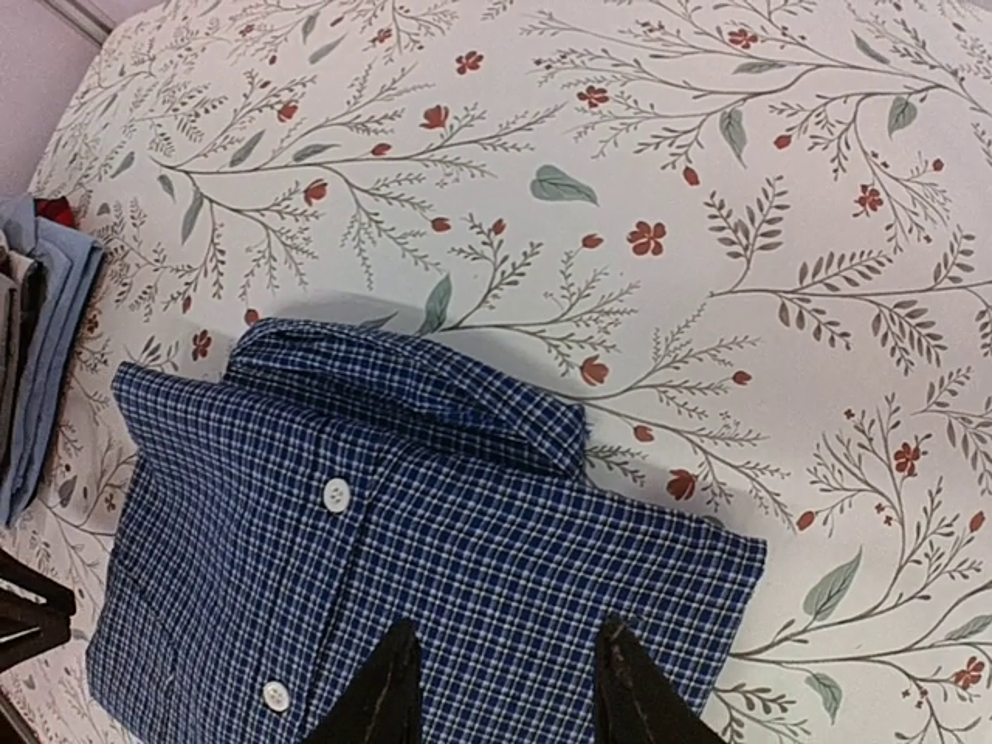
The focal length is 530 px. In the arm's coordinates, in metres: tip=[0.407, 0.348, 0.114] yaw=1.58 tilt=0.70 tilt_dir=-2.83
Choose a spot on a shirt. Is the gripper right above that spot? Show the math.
Shirt: at (363, 479)
Where the gripper would land: (562, 574)
Offset right in the image ≈ -0.071 m
Offset up in the image ≈ 0.034 m
Image right, in the arm's axes = (cos(yaw), sin(yaw)) = (cos(1.58), sin(1.58)) = (-0.009, 1.000)
Image up, in the arm's axes = (-sin(yaw), cos(yaw)) = (-1.000, -0.009)
Move = offset right · image right + offset up · image up = -0.071 · (-0.009, 1.000) + 0.034 · (-1.000, -0.009) = (-0.033, -0.071) m
Target = tip + move = (0.407, 0.348) + (-0.033, -0.071) = (0.374, 0.277) m
Length of the move = √((-0.033)² + (-0.071)²) = 0.078 m
Lined up (within 0.02 m)? 0.078 ≥ 0.02, so no
